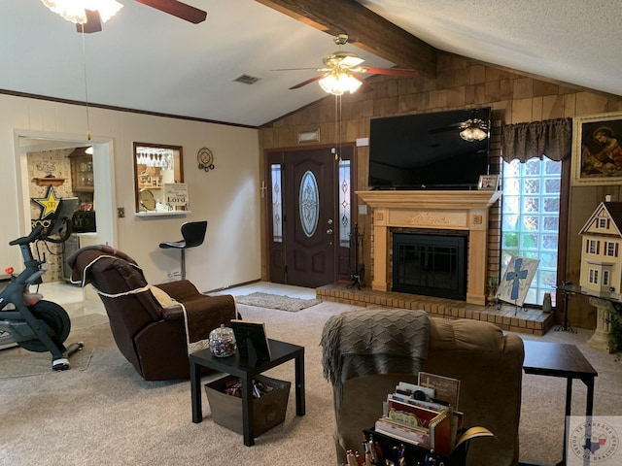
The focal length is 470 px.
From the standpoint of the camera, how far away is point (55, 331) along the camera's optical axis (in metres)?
3.95

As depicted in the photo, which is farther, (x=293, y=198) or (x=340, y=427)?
(x=293, y=198)

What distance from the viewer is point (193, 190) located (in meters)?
6.27

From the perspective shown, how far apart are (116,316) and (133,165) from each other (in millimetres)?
2629

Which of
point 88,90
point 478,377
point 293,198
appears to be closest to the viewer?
point 478,377

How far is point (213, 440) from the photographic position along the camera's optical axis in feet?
8.79

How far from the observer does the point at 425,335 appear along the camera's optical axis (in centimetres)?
196

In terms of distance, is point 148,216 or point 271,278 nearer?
point 148,216

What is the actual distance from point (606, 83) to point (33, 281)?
500 cm

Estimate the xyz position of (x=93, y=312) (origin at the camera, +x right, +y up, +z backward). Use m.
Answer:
(-2.58, -0.94, -5.55)

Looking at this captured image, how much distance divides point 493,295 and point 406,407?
381cm

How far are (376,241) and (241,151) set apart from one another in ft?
8.20

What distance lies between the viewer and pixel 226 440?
8.77 ft

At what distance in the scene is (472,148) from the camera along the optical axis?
5.07 metres

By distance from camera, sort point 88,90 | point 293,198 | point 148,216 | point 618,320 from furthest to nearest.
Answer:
point 293,198
point 148,216
point 88,90
point 618,320

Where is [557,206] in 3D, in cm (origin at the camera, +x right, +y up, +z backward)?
(256, 28, -486)

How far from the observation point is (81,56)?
13.7 feet

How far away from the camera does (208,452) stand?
2.55m

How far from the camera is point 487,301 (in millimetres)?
5148

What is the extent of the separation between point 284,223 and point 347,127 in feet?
5.72

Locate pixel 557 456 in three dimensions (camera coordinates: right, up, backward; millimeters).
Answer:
(1315, -1196, -2494)

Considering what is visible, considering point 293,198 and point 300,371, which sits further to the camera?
point 293,198

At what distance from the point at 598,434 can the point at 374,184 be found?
13.4ft
